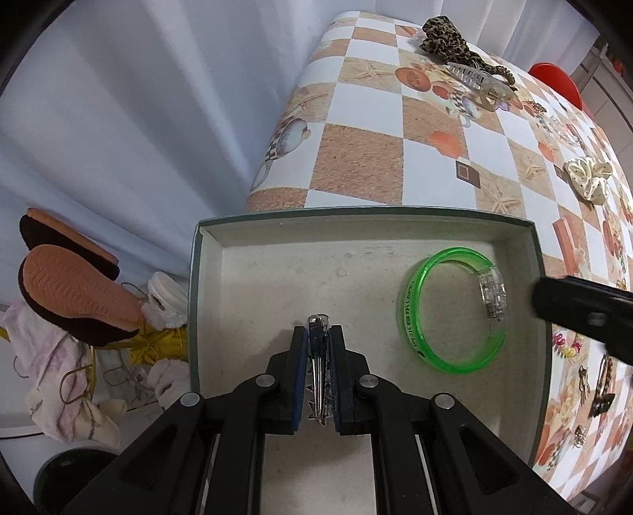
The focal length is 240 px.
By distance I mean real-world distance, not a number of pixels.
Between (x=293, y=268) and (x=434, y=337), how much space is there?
9.5 centimetres

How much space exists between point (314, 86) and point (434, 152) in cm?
13.1

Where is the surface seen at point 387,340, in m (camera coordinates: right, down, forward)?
(0.040, 0.041, 0.134)

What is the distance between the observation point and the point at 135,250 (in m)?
0.417

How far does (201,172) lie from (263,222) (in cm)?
38.0

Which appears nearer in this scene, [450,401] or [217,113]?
[450,401]

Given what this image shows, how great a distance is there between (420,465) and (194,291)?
118mm

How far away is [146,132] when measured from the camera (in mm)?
260

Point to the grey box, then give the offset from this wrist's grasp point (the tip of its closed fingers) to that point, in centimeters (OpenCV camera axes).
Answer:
(276, 246), offset (-2.6, -5.0, 1.8)

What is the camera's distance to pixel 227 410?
6.5 cm

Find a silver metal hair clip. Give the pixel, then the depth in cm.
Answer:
[318, 368], 12.2 cm

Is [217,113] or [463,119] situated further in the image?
[217,113]

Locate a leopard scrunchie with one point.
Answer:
(442,35)

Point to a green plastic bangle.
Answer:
(454, 309)

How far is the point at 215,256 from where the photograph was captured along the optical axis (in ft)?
0.448

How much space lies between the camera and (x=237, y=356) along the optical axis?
5.24 inches

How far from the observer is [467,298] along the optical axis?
137 millimetres

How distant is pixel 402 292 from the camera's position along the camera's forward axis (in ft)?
0.460

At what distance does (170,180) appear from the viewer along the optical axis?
1.210 feet

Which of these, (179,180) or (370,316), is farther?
(179,180)

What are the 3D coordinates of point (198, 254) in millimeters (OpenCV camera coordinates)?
(-62, -8, 115)
